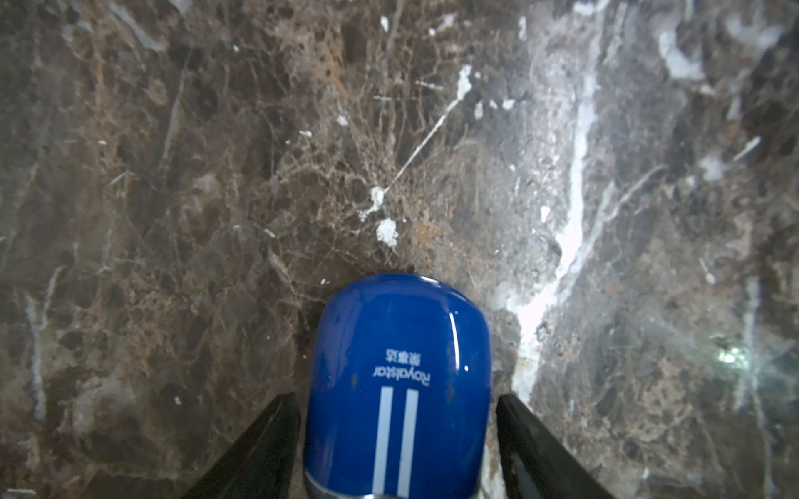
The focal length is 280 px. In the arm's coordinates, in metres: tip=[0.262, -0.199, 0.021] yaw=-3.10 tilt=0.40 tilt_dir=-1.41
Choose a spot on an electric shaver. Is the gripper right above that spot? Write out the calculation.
Electric shaver: at (398, 345)
Spot straight below the gripper: (396, 406)
Gap right in the picture ~ 0.001 m
Gap up in the picture ~ 0.028 m
Picture right, in the arm's axes = (cos(yaw), sin(yaw)) = (cos(-3.10), sin(-3.10)) = (-0.999, -0.042)
Picture up, in the arm's axes = (-sin(yaw), cos(yaw)) = (0.042, -0.999)
Move = gap right * picture right + gap up * picture up = 0.001 * (-0.999, -0.042) + 0.028 * (0.042, -0.999) = (0.000, -0.028) m
Target = tip + move = (0.262, -0.199) + (0.000, -0.028) = (0.262, -0.227) m
Distance to move = sqrt(0.000**2 + (-0.028)**2) = 0.028 m
Lined up (within 0.02 m)? 0.028 >= 0.02, so no
